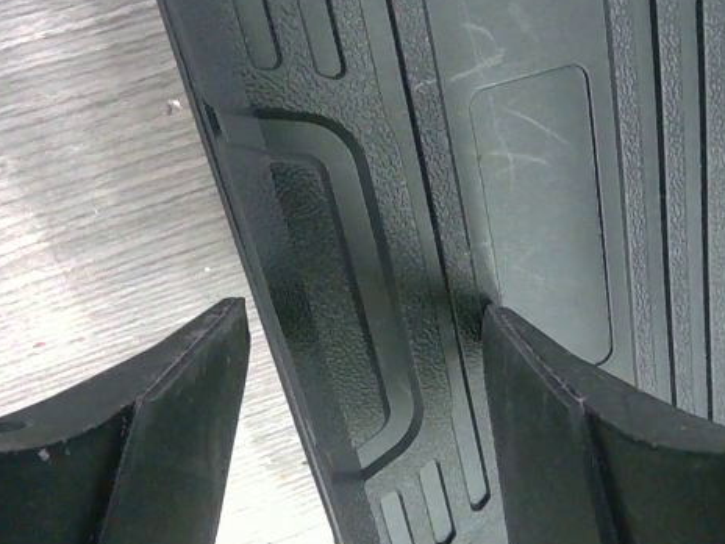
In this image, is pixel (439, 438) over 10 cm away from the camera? Yep.
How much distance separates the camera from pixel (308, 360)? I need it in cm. 14.3 cm.
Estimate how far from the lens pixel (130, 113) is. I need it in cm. 17.5 cm.
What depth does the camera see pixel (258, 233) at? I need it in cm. 13.0 cm.
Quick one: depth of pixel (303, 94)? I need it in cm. 12.0 cm.
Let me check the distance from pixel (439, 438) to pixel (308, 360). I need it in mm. 42 mm.
